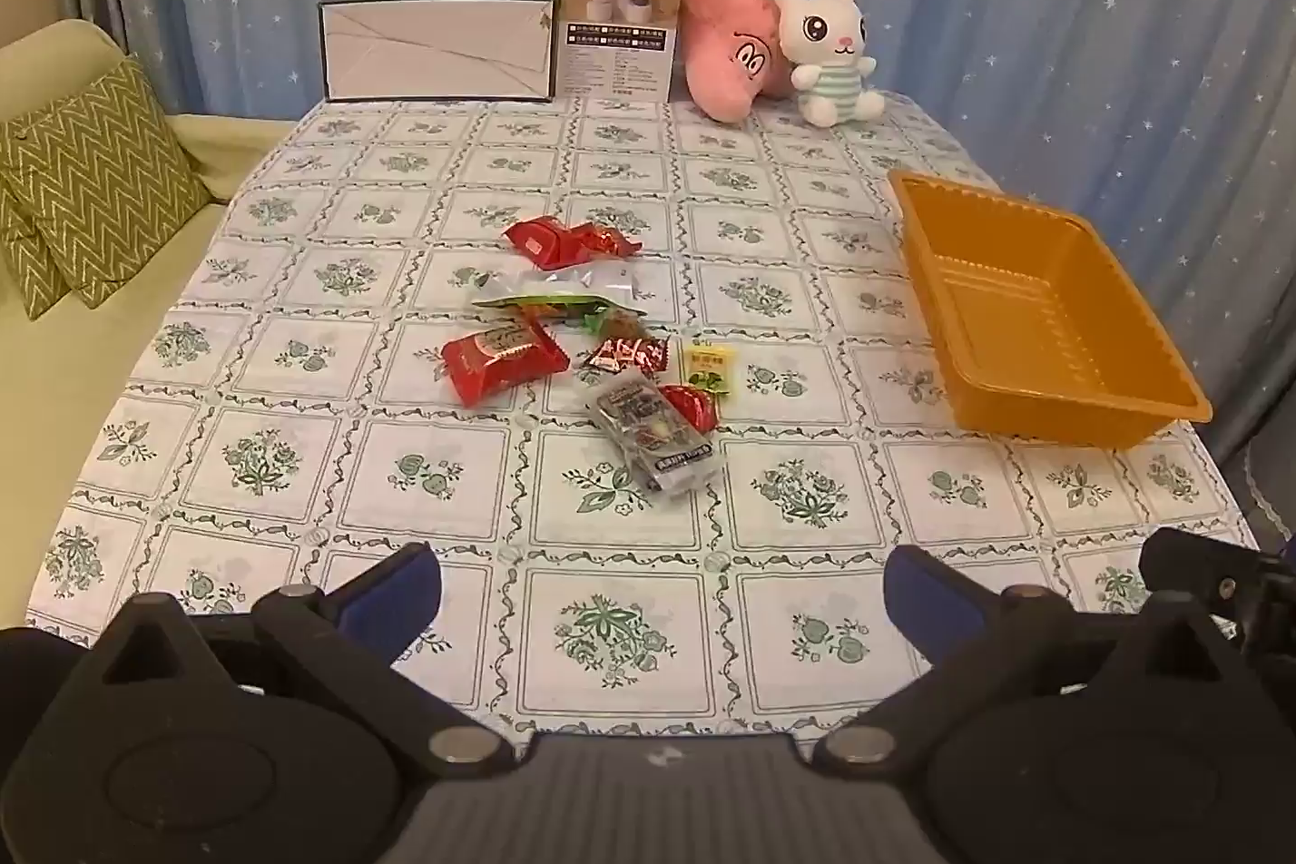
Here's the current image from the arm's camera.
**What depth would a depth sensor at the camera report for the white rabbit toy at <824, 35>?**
671 millimetres

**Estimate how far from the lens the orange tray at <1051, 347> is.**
495 millimetres

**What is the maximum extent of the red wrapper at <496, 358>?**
64 millimetres

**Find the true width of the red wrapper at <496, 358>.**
35 millimetres

